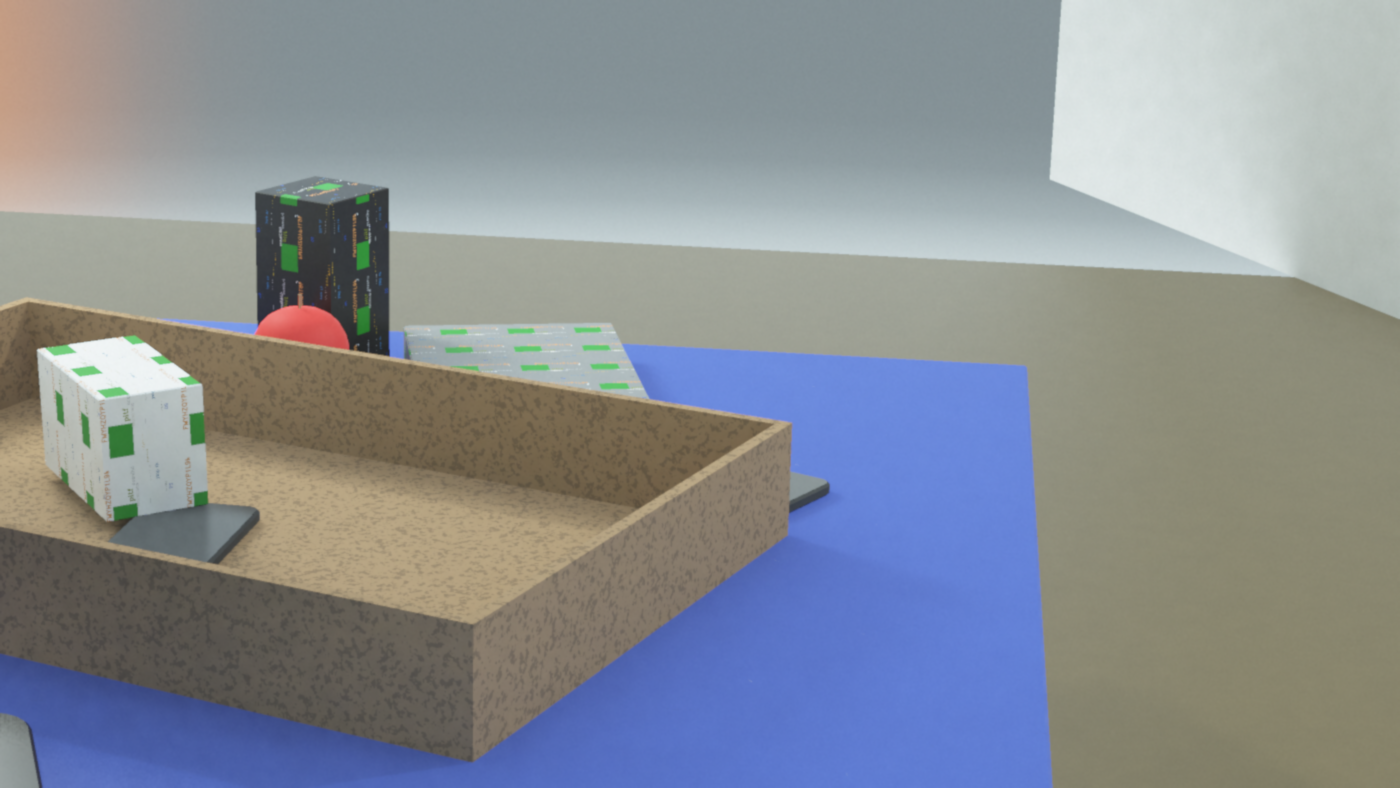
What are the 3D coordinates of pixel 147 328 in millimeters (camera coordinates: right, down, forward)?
(-386, -46, 1885)

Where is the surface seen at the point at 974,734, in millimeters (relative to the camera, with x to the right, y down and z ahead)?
(145, 179, 1419)

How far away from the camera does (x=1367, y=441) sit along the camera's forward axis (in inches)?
196.44

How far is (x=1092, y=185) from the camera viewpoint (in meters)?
7.02

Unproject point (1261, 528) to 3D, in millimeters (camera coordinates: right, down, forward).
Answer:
(936, 224, 4495)

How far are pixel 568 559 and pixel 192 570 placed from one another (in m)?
0.20

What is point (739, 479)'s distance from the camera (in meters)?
1.63

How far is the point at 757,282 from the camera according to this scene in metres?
6.03

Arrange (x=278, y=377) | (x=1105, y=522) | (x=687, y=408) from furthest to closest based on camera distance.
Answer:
(x=1105, y=522)
(x=278, y=377)
(x=687, y=408)

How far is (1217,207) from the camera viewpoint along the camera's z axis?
6.49m

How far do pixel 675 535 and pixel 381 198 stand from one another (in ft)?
1.87

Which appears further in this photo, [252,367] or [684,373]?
[684,373]

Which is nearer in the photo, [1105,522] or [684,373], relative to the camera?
[684,373]

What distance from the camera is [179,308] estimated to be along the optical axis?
5664mm

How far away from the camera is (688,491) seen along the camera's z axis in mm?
1563

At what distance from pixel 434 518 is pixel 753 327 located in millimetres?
3948

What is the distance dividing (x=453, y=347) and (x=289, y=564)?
41.4cm

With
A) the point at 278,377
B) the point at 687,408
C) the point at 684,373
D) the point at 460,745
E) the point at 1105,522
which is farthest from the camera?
the point at 1105,522

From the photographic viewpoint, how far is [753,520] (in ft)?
5.44

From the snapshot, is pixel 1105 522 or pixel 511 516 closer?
pixel 511 516

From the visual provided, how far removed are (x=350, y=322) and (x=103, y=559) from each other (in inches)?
23.54

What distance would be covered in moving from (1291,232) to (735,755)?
505.0cm

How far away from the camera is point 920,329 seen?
5.67 m
